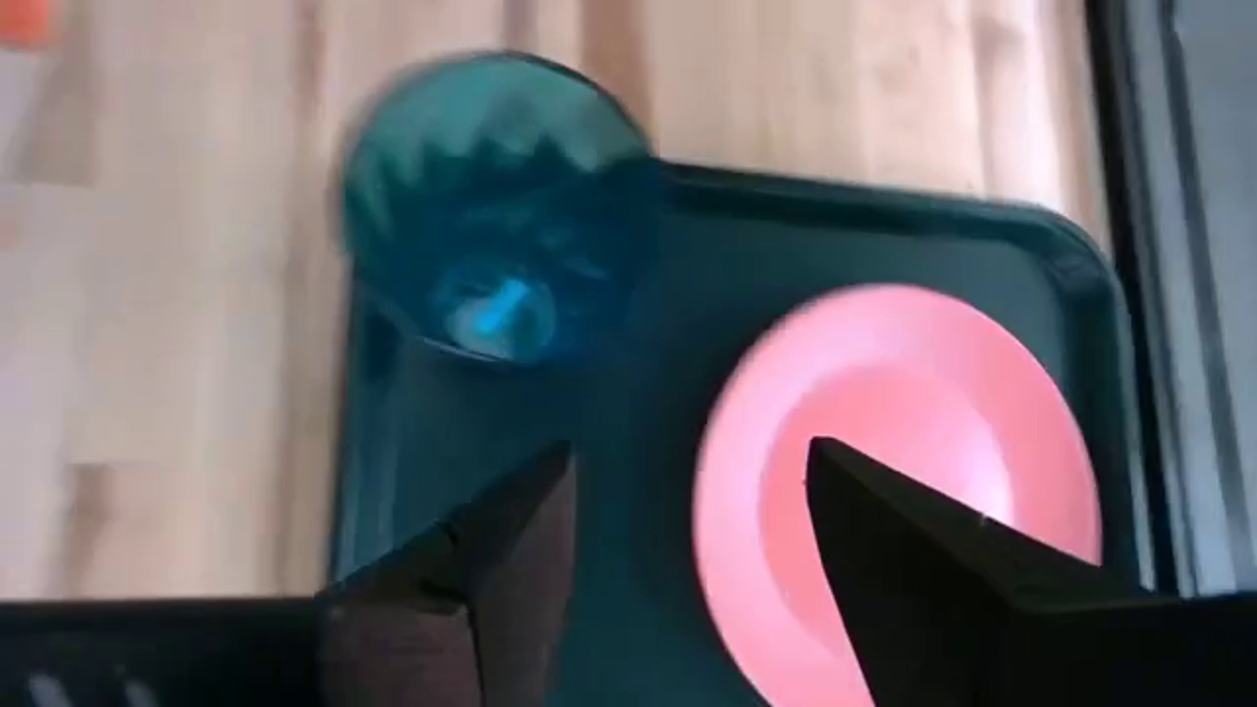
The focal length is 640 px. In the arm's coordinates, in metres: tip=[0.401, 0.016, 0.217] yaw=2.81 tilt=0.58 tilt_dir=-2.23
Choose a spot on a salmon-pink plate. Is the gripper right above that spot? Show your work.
Salmon-pink plate: pixel (888, 370)
Going straight down, the gripper lands at: (571, 468)
Gap right in the picture ≈ 0.181 m
Gap up in the picture ≈ 0.057 m
Picture right, in the arm's axes = (cos(yaw), sin(yaw)) = (cos(2.81), sin(2.81)) = (-0.946, 0.326)
Picture up, in the arm's axes = (-sin(yaw), cos(yaw)) = (-0.326, -0.946)
Move = gap right × picture right + gap up × picture up = 0.181 × (-0.946, 0.326) + 0.057 × (-0.326, -0.946) = (-0.190, 0.005) m
Target = tip + move = (0.401, 0.016) + (-0.190, 0.005) = (0.211, 0.021) m
Length of the move = √((-0.190)² + 0.005²) = 0.190 m
Lined up (within 0.02 m)? 0.190 ≥ 0.02, so no
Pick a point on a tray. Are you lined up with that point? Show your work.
Tray: pixel (774, 238)
Going straight down, the gripper lands at: (571, 468)
Gap right in the picture ≈ 0.114 m
Gap up in the picture ≈ 0.131 m
Picture right, in the arm's axes = (cos(yaw), sin(yaw)) = (cos(2.81), sin(2.81)) = (-0.946, 0.326)
Picture up, in the arm's axes = (-sin(yaw), cos(yaw)) = (-0.326, -0.946)
Move = gap right × picture right + gap up × picture up = 0.114 × (-0.946, 0.326) + 0.131 × (-0.326, -0.946) = (-0.151, -0.087) m
Target = tip + move = (0.401, 0.016) + (-0.151, -0.087) = (0.250, -0.071) m
Length of the move = √((-0.151)² + (-0.087)²) = 0.174 m
Lined up (within 0.02 m)? 0.174 ≥ 0.02, so no
